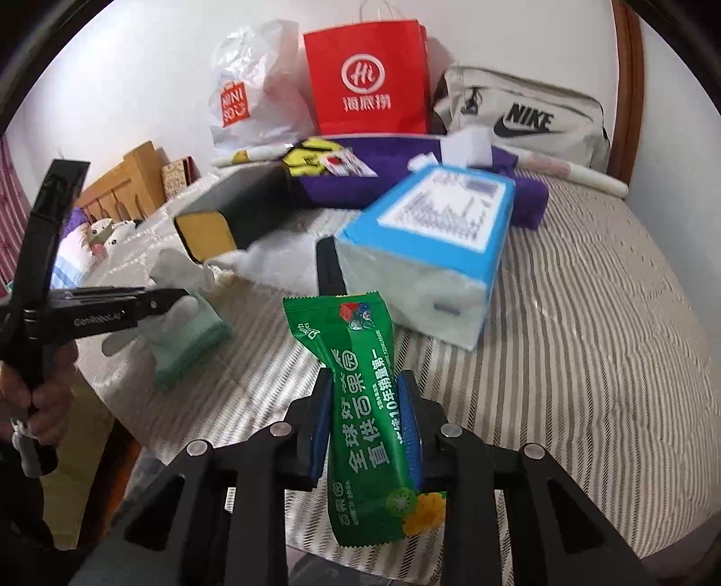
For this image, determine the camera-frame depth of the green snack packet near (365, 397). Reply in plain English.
From where the picture was taken, the green snack packet near (365, 397) is about 109 mm away.
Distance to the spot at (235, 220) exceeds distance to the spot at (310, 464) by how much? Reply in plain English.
In this image, the spot at (235, 220) is behind the spot at (310, 464) by roughly 150 mm.
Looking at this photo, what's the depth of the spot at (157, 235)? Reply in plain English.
In camera coordinates, the spot at (157, 235) has a depth of 341 mm.
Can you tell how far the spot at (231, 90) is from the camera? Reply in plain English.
Looking through the camera, the spot at (231, 90) is about 401 mm away.
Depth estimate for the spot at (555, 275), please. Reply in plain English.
The camera sees the spot at (555, 275) at a depth of 204 mm.
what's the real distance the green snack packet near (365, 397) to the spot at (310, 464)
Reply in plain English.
The straight-line distance between the green snack packet near (365, 397) and the spot at (310, 464) is 46 mm.
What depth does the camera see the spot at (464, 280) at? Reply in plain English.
The scene depth at the spot at (464, 280) is 126 mm.
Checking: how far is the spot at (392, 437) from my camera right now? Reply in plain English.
The depth of the spot at (392, 437) is 97 mm.
